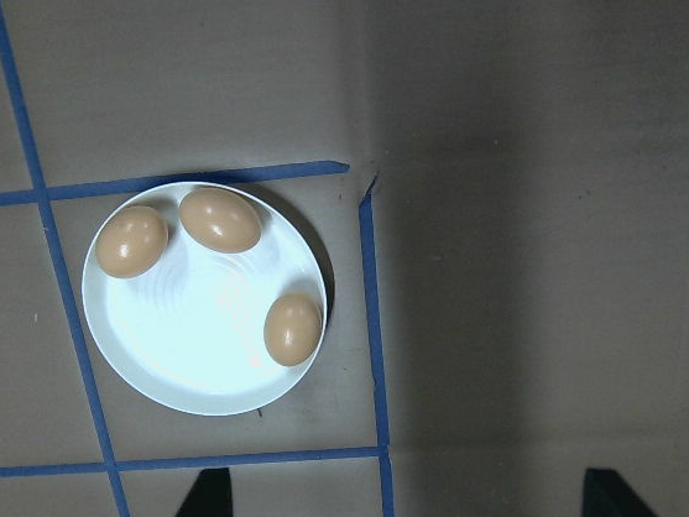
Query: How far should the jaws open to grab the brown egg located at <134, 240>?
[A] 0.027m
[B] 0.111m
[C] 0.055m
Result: [C]
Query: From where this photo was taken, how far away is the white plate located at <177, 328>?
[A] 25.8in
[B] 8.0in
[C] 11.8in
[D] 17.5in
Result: [D]
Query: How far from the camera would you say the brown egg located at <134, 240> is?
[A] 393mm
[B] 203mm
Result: [A]
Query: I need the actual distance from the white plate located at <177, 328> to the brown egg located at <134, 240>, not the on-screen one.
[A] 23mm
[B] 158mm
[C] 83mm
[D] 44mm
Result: [C]
